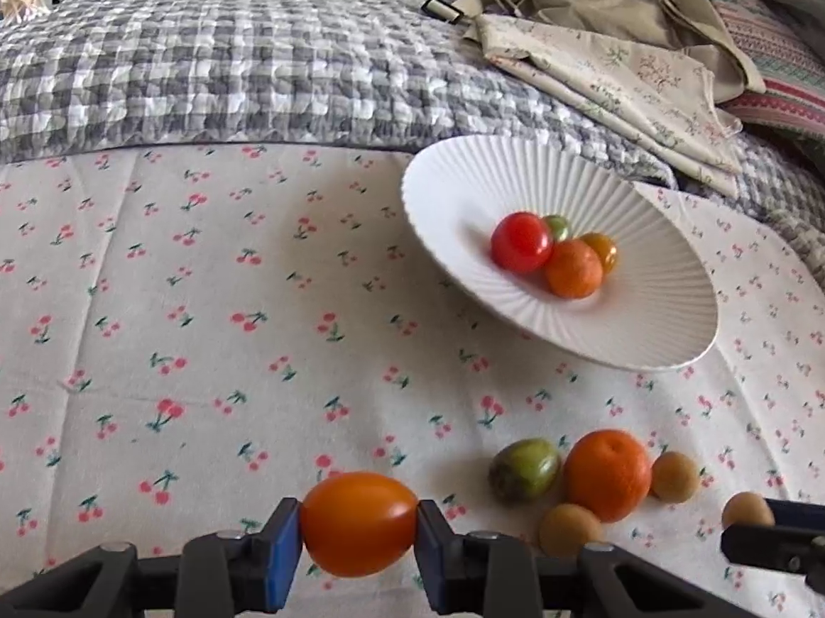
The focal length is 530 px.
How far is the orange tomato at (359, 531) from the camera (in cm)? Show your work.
Actual span ≈ 3.0 cm
Edge pixels: (359, 472), (359, 577)
Span in pixels = 577 − 472 = 105 px
Depth = focal length × actual span ÷ span in pixels = 530 × 3.0 ÷ 105 = 15.1 cm
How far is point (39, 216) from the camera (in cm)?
29.2
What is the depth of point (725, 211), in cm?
40.5
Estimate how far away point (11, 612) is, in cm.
6.3
